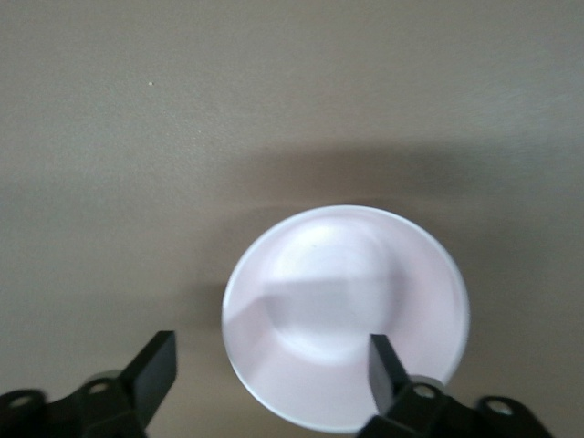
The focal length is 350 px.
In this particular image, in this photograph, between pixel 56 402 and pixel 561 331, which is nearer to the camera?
pixel 56 402

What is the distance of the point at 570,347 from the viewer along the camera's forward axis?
21.8 centimetres

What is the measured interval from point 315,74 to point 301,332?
0.485 feet

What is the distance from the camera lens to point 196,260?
209mm

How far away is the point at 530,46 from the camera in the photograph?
7.47 inches

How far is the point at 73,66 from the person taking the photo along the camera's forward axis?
0.191 m

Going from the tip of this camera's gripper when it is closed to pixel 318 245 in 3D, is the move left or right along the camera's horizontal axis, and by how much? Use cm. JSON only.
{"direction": "right", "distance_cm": 2.4}

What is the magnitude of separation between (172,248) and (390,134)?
0.142m

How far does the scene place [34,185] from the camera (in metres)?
0.202

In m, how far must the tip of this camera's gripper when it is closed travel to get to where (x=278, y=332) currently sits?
0.045

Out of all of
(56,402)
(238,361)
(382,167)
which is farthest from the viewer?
(382,167)

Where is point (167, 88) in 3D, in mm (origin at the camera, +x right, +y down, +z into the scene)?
(-70, -74, 193)

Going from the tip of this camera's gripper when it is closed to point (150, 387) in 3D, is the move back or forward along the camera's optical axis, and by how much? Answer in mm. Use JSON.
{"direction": "back", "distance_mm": 37}

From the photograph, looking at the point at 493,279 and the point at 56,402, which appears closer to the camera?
the point at 56,402

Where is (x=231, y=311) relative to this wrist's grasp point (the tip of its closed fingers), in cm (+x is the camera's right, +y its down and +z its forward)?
(-2.3, -1.6, 1.9)

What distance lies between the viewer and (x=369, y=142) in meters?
0.198

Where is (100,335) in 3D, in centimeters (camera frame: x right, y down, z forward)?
(-12.0, 7.0, 21.7)

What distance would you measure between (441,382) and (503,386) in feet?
0.260

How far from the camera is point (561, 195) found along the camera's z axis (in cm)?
20.3

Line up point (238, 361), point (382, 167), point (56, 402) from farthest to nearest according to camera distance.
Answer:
point (382, 167), point (238, 361), point (56, 402)

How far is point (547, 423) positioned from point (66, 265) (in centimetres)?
31.8

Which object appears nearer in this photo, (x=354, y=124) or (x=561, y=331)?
(x=354, y=124)

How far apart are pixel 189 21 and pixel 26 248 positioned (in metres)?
0.162

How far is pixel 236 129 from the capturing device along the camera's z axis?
0.197m

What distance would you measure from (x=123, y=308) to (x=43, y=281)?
51mm

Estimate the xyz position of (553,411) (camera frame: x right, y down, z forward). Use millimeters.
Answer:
(166, 121, 225)

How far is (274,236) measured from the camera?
19.0 cm
